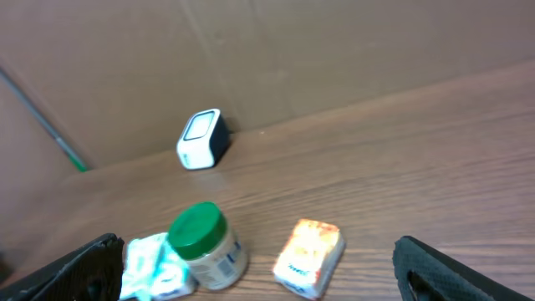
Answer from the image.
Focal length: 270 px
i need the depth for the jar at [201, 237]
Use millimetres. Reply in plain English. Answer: The jar at [201, 237] has a depth from the camera of 278 mm.
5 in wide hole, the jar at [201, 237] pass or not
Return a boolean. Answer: True
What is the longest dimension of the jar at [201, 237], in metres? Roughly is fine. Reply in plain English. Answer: Taking its longest dimension, the jar at [201, 237] measures about 0.10 m.
